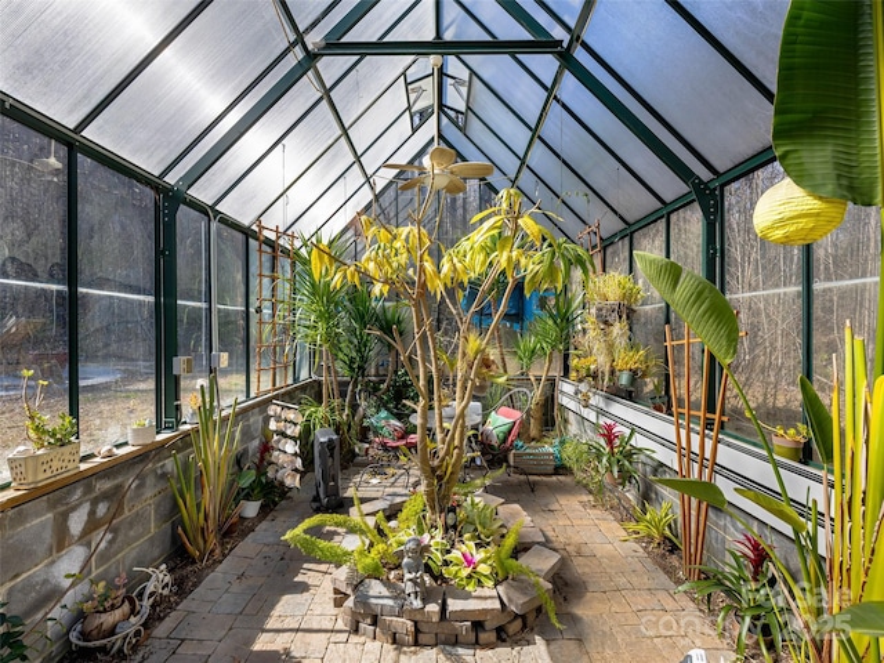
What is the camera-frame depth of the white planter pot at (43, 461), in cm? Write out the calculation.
Edges: (8, 471), (80, 458)
Physical span across the view ≈ 32.2 cm
Apparent span = √((80 − 8)² + (471 − 458)²) = 73 px
Focal length ≈ 480 px
Distance from the camera = focal length × physical span / apparent span = 480 × 32.2 / 73 = 211.7 cm
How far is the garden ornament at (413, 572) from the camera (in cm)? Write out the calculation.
Edges: (411, 536), (416, 608)
Physical span across the view ≈ 37.0 cm
Apparent span = √((416 − 411)² + (608 − 536)²) = 72 px
Distance from the camera = focal length × physical span / apparent span = 480 × 37.0 / 72 = 246.7 cm
